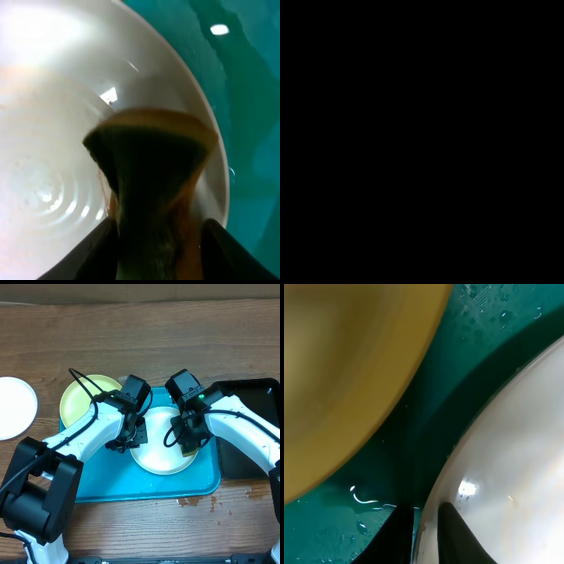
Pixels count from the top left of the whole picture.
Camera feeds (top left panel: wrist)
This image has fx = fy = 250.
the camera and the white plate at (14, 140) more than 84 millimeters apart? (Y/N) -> Y
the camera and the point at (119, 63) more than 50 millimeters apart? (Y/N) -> Y
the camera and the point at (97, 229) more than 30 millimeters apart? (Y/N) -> Y
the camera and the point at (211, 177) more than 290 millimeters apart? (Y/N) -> N
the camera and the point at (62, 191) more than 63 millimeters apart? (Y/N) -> Y
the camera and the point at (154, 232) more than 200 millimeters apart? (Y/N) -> N
